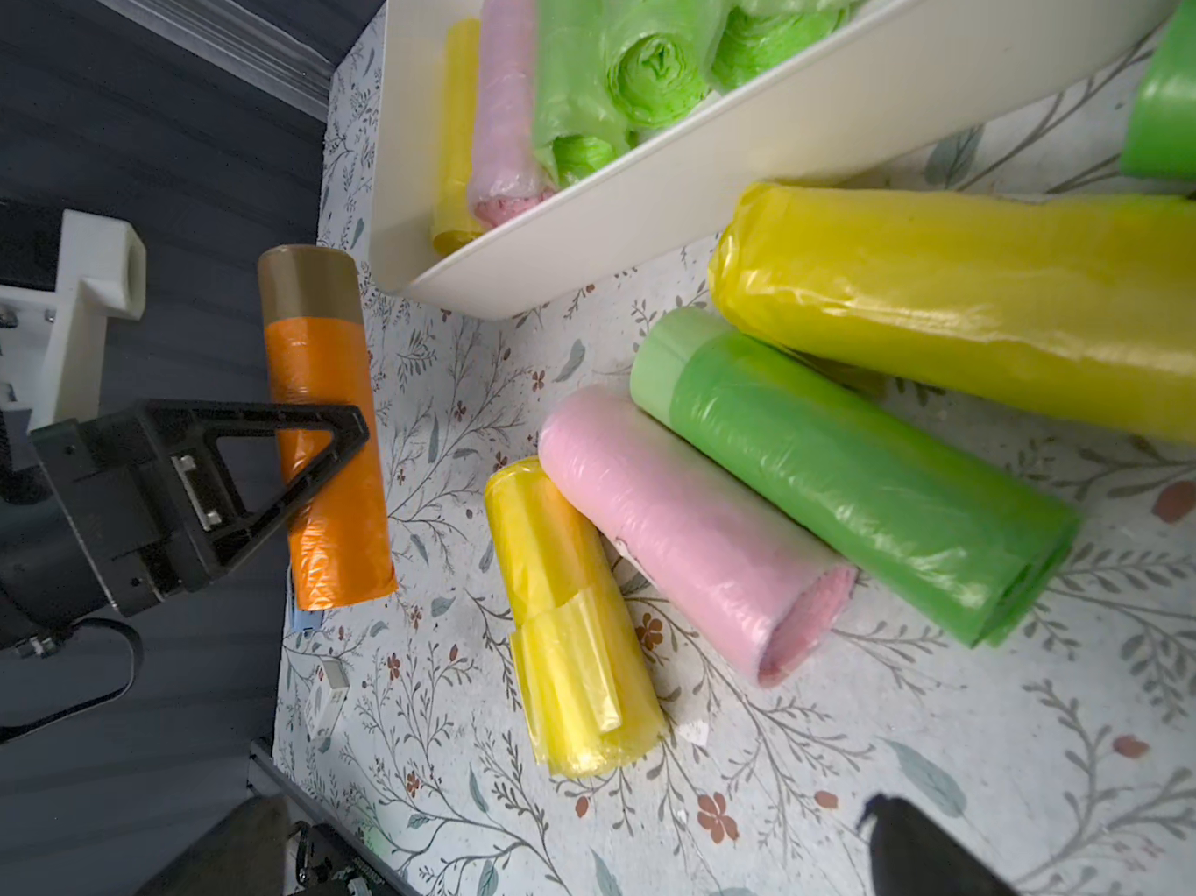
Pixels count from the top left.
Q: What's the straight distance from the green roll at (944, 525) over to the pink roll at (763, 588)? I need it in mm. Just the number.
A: 52
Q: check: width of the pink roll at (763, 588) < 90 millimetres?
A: Yes.
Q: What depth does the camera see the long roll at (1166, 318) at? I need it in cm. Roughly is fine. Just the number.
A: 13
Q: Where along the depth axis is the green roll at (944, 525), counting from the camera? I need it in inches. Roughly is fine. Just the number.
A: 6
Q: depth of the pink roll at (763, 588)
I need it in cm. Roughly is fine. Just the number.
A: 18
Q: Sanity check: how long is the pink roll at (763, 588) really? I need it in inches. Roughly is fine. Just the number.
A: 5
